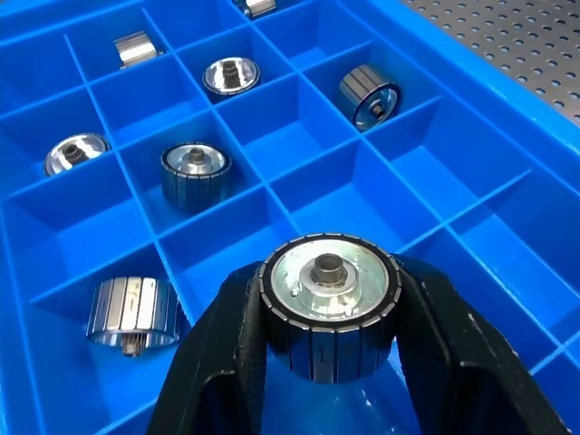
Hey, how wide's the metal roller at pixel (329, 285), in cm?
3.2 cm.

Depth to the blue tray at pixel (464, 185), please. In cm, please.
18.9 cm.

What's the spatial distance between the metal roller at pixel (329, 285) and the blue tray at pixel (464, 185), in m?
0.134 m.

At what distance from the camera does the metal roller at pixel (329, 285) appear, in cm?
9.0 cm.

